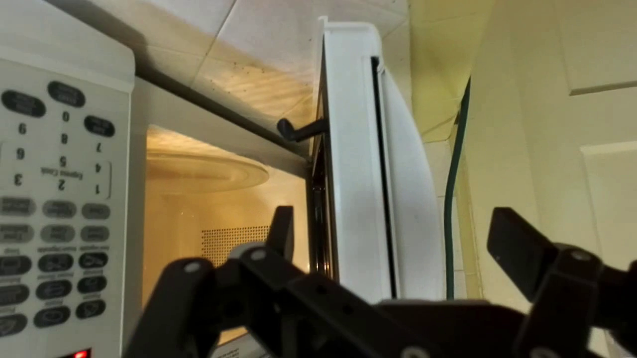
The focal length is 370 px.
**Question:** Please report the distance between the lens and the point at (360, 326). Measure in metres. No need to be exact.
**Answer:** Around 0.08 metres.

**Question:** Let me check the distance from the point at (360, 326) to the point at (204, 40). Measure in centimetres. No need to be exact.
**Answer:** Around 24 centimetres.

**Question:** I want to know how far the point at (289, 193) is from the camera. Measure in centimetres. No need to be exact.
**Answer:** Around 56 centimetres.

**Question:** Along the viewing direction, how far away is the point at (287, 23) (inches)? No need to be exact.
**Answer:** Around 10 inches.

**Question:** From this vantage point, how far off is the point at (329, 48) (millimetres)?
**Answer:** Around 203 millimetres.

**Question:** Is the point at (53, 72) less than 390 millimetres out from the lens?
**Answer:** Yes.

